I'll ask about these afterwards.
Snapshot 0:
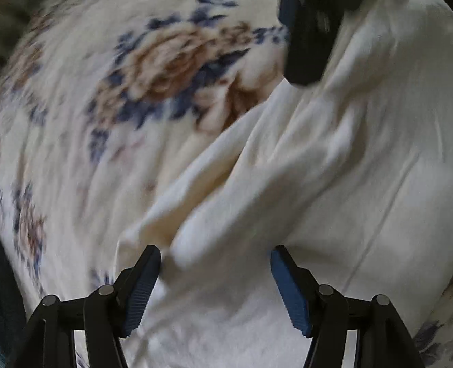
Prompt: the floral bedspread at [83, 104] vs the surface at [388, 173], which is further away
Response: the floral bedspread at [83, 104]

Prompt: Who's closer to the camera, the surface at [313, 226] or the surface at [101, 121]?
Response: the surface at [313, 226]

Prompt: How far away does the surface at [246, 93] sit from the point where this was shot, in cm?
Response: 17.5 cm

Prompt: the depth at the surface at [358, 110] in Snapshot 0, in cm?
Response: 13.2 cm

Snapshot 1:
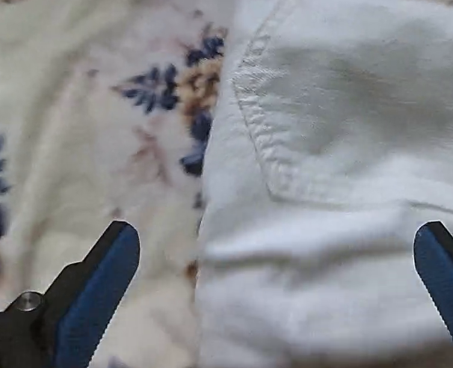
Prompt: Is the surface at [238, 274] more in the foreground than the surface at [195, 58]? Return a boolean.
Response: true

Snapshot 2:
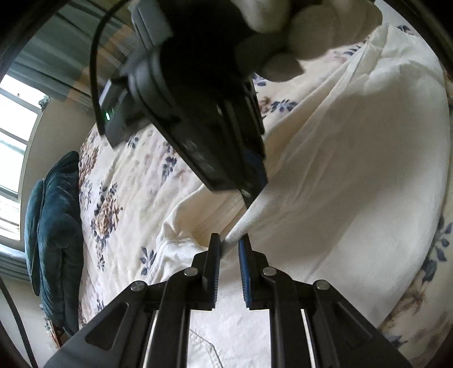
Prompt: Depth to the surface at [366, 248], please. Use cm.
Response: 12.4 cm

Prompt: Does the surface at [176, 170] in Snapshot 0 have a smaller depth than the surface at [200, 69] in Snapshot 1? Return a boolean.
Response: true

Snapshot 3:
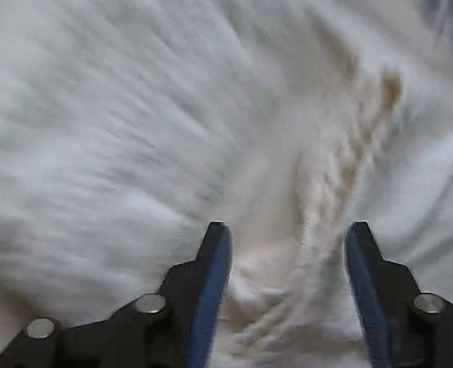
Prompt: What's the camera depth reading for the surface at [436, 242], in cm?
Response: 22.2 cm

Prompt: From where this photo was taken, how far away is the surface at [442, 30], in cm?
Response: 23.3 cm

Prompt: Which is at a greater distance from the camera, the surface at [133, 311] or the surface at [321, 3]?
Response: the surface at [321, 3]

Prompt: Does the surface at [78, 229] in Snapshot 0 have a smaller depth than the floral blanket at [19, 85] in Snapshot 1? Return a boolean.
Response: true

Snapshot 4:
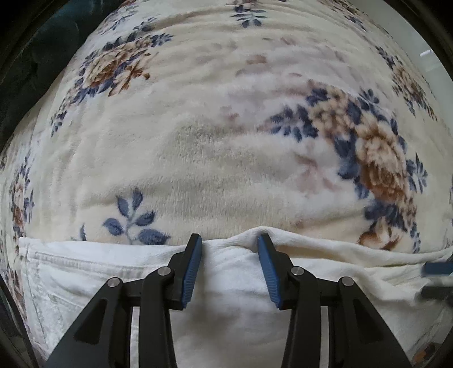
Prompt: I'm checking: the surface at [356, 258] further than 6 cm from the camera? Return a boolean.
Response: true

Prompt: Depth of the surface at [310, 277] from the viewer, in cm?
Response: 6.9 cm

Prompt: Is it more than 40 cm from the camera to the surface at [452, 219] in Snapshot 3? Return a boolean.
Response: false

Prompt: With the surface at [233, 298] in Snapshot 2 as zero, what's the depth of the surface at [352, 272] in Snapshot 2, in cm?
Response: -5.1 cm

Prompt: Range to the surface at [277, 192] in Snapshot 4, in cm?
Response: 14.4 cm

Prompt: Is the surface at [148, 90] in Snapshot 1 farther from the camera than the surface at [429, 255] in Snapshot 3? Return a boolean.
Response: true

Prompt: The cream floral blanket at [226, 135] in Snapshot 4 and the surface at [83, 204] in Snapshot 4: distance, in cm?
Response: 18.4 cm

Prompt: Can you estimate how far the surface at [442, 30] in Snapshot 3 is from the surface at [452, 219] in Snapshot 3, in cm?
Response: 14.4 cm

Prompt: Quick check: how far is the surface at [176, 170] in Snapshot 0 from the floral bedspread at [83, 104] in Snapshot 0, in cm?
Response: 19.9 cm

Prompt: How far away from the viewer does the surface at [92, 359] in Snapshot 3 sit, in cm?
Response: 6.8 cm

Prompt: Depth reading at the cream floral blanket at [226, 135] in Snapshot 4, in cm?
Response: 15.5 cm

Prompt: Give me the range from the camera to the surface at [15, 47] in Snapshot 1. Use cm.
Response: 28.4 cm

